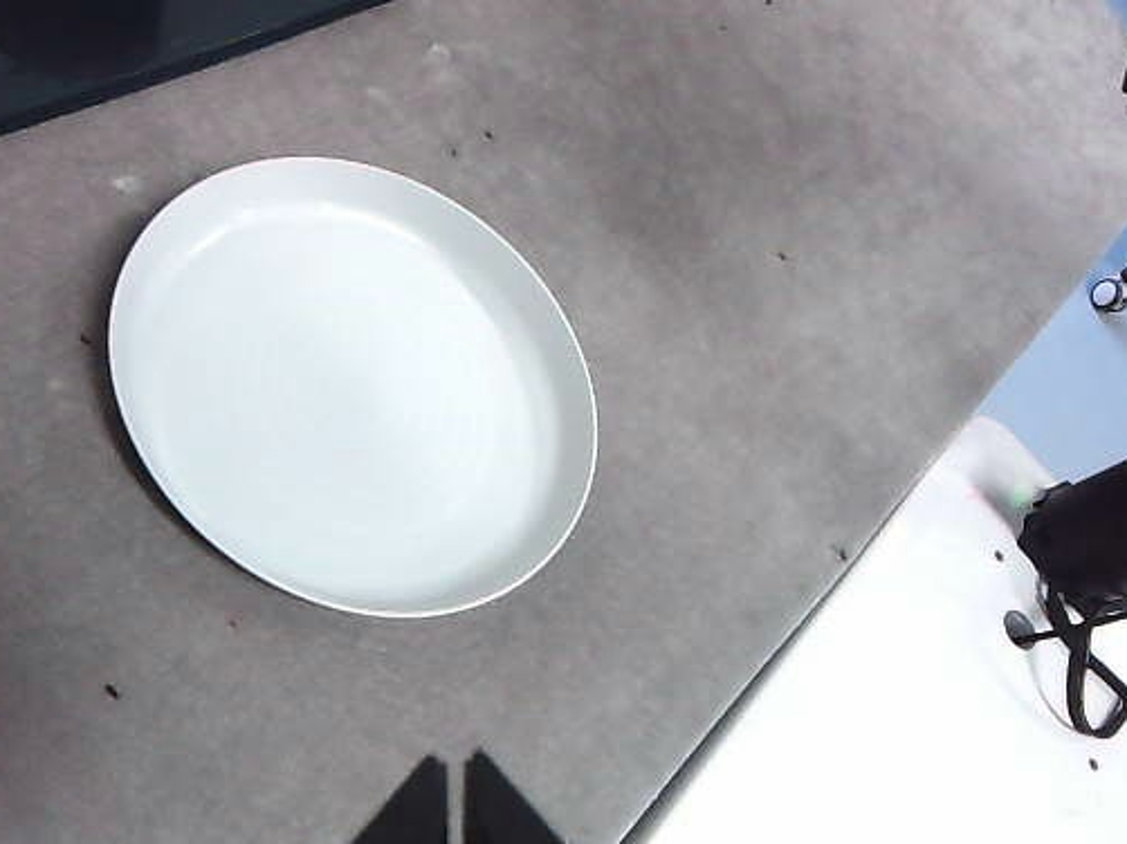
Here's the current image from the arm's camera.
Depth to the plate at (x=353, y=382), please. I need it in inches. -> I'd estimate 15.2 inches.
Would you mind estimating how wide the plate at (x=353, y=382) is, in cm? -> Somewhere near 18.8 centimetres.
